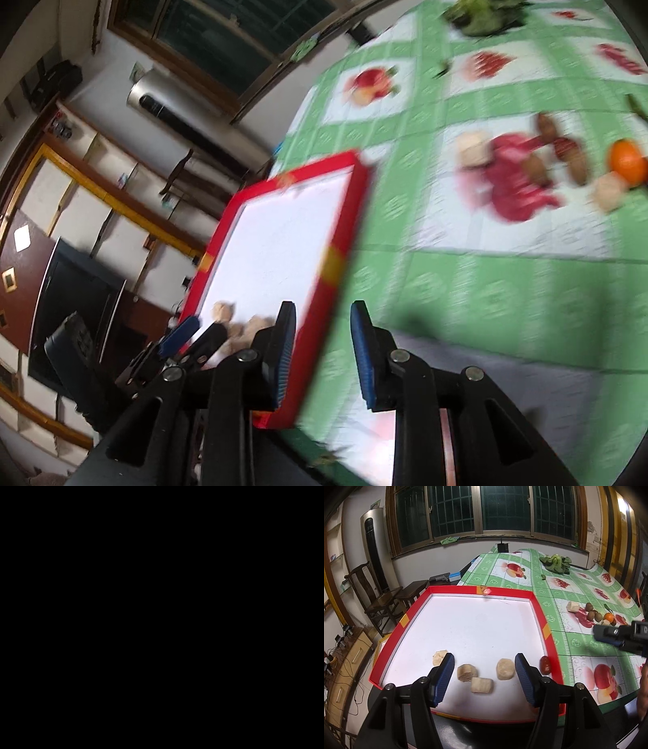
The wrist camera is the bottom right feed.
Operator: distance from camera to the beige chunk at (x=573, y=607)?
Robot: Estimated at 242mm.
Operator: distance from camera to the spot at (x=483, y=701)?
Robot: Estimated at 128mm.
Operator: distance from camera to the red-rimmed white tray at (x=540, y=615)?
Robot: Estimated at 219mm.
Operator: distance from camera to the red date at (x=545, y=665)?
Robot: Estimated at 150mm.
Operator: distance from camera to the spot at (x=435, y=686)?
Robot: Estimated at 70mm.
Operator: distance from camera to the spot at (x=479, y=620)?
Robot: Estimated at 237mm.
